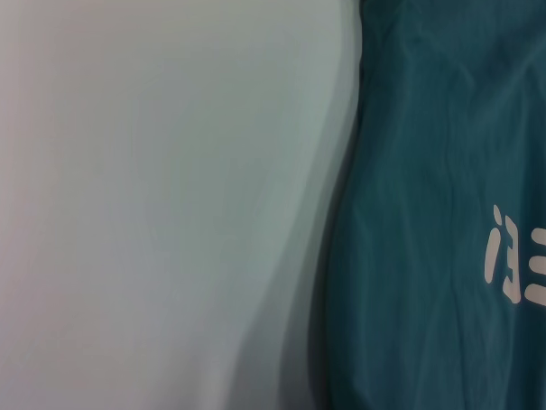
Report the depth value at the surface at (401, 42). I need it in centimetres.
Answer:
Somewhere near 25 centimetres.
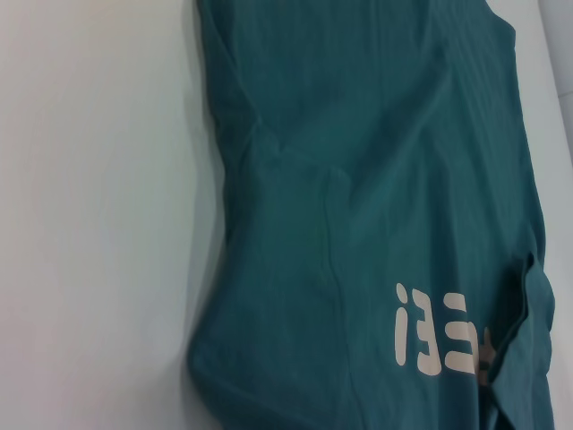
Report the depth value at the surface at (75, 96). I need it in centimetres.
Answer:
Somewhere near 20 centimetres.
